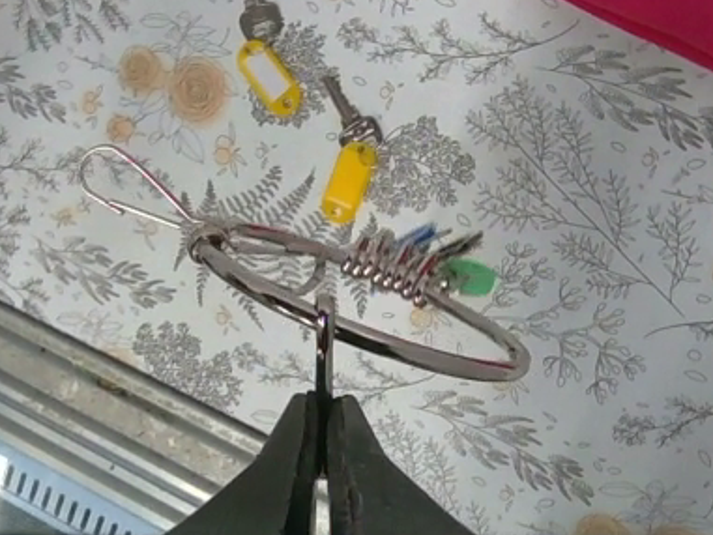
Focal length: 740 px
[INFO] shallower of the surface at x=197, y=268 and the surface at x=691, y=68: surface at x=691, y=68
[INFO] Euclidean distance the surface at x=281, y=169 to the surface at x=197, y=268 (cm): 8.3
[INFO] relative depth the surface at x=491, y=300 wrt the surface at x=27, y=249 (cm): -6.8
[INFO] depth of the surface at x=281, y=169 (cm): 44.1
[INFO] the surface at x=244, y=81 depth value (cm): 44.3
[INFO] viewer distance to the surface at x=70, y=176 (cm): 47.5
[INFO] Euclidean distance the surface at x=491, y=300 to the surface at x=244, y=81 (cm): 19.5
